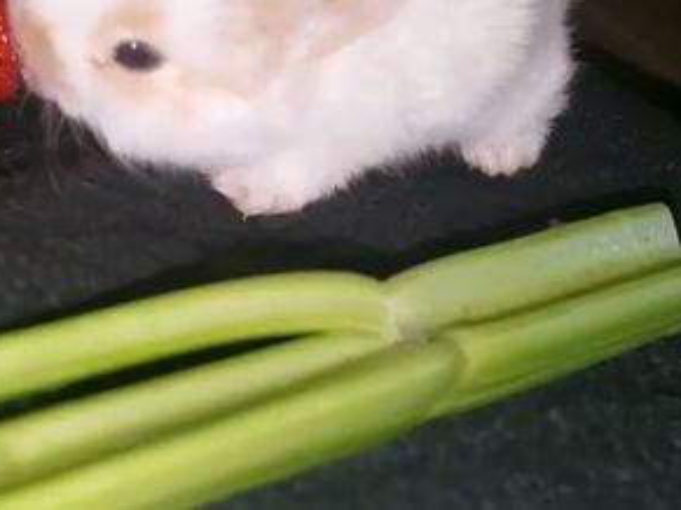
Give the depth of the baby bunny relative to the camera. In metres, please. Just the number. 0.371
